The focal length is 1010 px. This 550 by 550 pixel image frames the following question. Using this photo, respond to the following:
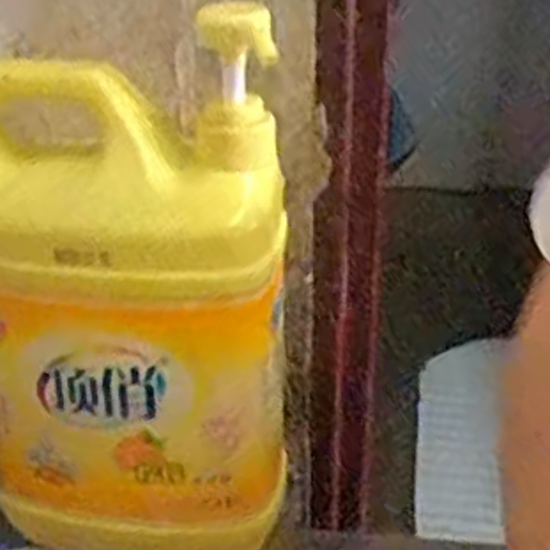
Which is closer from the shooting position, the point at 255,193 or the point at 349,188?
the point at 255,193

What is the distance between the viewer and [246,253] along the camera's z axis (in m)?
0.413

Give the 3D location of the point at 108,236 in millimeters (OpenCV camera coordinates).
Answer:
(-67, -16, 405)

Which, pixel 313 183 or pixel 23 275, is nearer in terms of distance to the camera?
pixel 23 275

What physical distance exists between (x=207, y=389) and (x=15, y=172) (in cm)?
12.3

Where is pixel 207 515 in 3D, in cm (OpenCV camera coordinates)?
(-3.1, 11.2, 46.2)

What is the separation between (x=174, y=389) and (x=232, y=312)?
44mm

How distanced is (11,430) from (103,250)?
0.112 metres

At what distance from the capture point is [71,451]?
0.453 m

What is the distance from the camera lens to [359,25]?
445 millimetres

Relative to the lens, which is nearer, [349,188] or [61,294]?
[61,294]

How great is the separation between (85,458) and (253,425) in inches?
3.11

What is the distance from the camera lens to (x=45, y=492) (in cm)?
47.0

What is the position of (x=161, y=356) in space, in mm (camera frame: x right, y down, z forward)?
(-48, 34, 423)

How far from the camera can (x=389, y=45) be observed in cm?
45.6

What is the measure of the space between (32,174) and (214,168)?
0.078 metres

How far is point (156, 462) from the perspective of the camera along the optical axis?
0.447 m

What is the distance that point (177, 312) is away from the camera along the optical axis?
414 millimetres

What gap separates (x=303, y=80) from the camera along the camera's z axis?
17.74 inches

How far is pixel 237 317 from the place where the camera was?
0.423 metres

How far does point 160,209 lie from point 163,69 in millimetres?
81
